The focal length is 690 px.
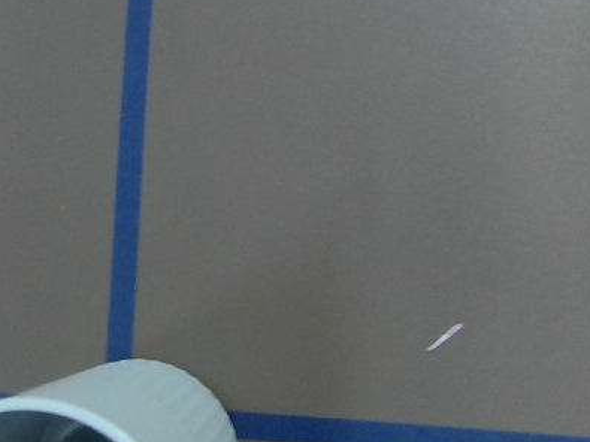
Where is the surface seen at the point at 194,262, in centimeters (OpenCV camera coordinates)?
(-3.8, 1.5, 25.8)

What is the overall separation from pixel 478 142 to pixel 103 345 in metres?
0.158

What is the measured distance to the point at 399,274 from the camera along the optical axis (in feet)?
0.831

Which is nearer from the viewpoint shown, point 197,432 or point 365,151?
point 197,432

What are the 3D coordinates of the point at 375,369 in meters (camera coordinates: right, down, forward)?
(0.029, 0.053, 0.252)

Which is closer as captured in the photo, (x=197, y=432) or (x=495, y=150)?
(x=197, y=432)

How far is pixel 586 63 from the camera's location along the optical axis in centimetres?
25.3

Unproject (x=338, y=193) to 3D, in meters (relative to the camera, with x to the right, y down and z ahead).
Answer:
(0.016, -0.010, 0.256)

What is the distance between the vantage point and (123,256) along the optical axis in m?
0.260

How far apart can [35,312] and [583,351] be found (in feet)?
0.657

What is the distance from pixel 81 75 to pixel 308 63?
8.9 centimetres

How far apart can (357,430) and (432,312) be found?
0.164ft

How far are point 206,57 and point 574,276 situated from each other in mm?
156

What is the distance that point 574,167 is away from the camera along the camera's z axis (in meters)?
0.251

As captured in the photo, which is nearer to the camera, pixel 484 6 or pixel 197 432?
pixel 197 432

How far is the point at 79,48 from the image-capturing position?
0.871 feet

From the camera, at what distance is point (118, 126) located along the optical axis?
26.3 centimetres

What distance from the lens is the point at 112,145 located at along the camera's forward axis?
26.3 centimetres

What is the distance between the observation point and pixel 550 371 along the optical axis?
0.814 feet

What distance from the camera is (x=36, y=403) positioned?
0.538 ft

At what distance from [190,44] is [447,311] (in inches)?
5.46
